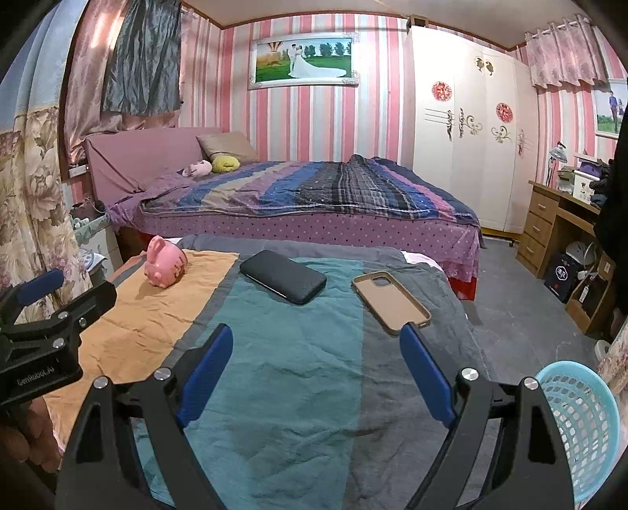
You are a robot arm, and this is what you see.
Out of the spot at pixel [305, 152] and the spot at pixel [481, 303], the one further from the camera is the spot at pixel [305, 152].
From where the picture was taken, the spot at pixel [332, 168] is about 192 cm away.
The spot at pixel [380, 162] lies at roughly 241 cm from the camera.
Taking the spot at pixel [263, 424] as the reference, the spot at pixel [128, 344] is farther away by 6 cm.
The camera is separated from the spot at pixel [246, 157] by 251 cm.
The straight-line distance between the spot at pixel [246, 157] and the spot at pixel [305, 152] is 70 cm.
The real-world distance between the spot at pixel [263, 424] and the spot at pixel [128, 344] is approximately 23 cm.
